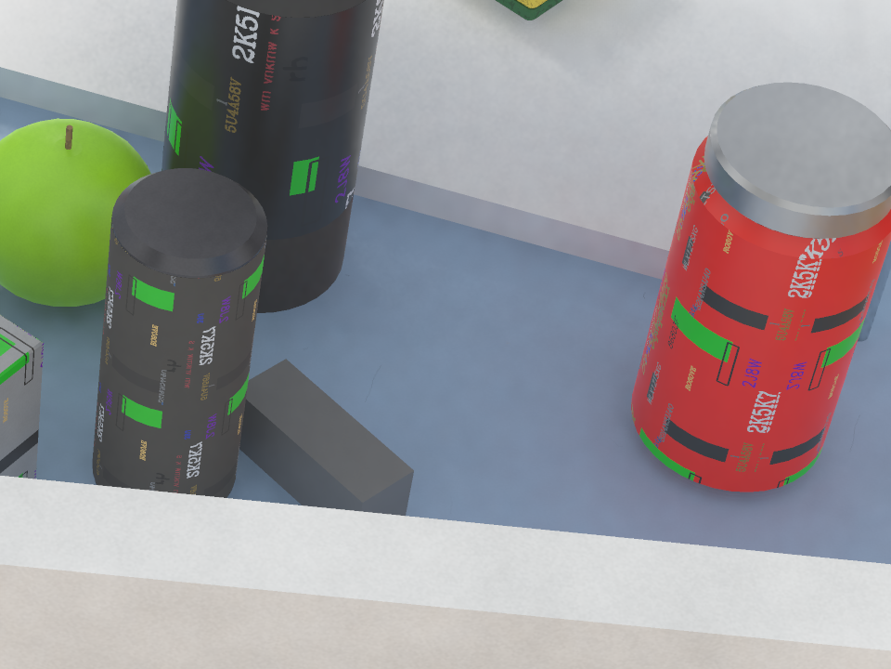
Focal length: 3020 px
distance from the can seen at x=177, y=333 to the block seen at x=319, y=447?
Approximately 96 millimetres

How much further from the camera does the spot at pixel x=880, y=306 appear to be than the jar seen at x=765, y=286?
Approximately 167 millimetres

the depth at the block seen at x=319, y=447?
Approximately 1104 millimetres

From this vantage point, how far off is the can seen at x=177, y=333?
Approximately 1030 millimetres

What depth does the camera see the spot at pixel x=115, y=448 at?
Approximately 1081 millimetres

